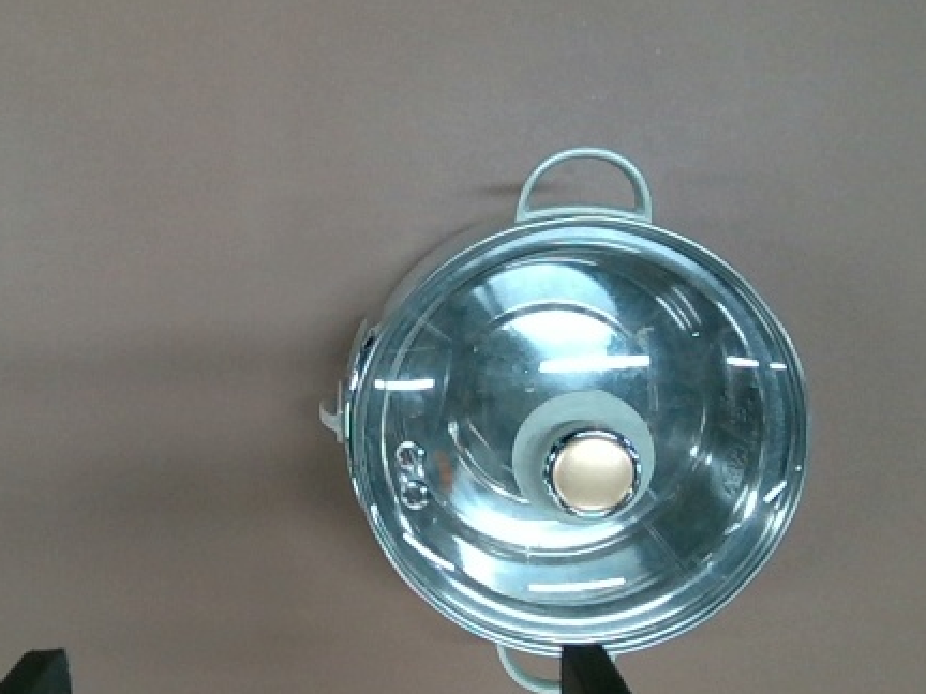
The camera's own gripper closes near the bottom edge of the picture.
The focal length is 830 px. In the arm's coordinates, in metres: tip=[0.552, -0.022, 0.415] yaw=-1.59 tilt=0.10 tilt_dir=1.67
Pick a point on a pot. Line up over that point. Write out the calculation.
Pot: at (569, 418)
Going straight down, the gripper lands at: (402, 394)
Offset right in the picture: about 0.083 m
Offset up in the picture: about 0.002 m
Picture right, in the arm's axes = (cos(yaw), sin(yaw)) = (cos(-1.59), sin(-1.59)) = (-0.019, -1.000)
Picture up, in the arm's axes = (-sin(yaw), cos(yaw)) = (1.000, -0.019)
Move = offset right * picture right + offset up * picture up = 0.083 * (-0.019, -1.000) + 0.002 * (1.000, -0.019) = (0.000, -0.083) m
Goal = tip + move = (0.552, -0.022) + (0.000, -0.083) = (0.552, -0.105) m
Distance to move = sqrt(0.000^2 + (-0.083)^2) = 0.083 m
Lined up before the move (within 0.02 m)? 0.083 >= 0.02, so no
